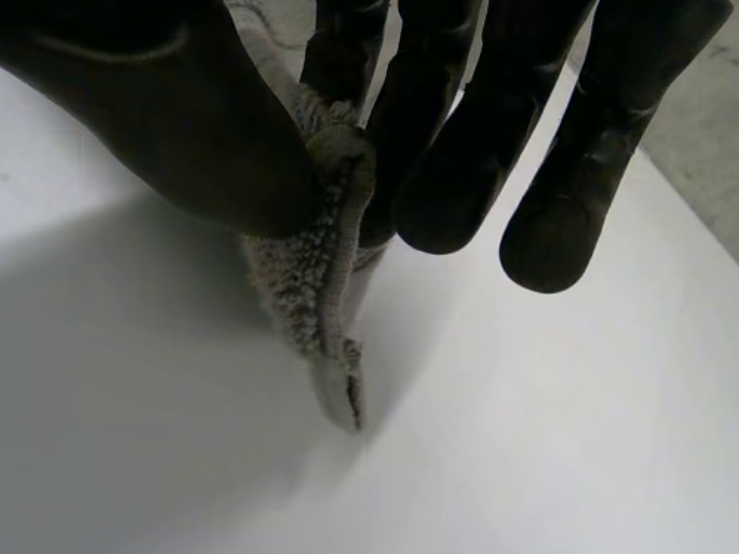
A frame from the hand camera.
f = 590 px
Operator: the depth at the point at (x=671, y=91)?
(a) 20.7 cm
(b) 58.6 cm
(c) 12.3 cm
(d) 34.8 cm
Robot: (b)
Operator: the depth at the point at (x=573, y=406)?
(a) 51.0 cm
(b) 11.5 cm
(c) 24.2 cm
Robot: (c)
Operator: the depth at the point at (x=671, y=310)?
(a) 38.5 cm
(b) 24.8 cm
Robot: (a)
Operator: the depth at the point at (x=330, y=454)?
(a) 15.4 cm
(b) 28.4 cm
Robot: (a)
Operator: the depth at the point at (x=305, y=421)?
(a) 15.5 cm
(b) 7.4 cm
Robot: (a)
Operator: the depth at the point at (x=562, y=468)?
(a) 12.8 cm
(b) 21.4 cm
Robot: (b)
